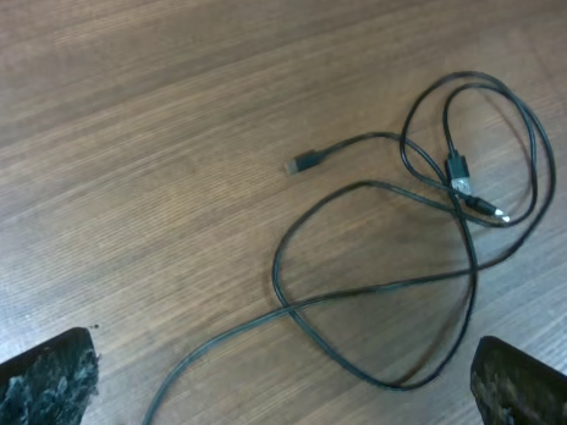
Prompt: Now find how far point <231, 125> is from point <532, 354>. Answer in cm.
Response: 26.5 cm.

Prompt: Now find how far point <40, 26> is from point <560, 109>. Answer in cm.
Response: 40.8 cm.

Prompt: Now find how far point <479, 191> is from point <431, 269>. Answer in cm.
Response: 7.5 cm.

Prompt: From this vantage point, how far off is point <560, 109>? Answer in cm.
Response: 33.2 cm.

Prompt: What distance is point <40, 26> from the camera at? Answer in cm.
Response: 26.9 cm.

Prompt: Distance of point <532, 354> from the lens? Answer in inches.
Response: 10.8 in.

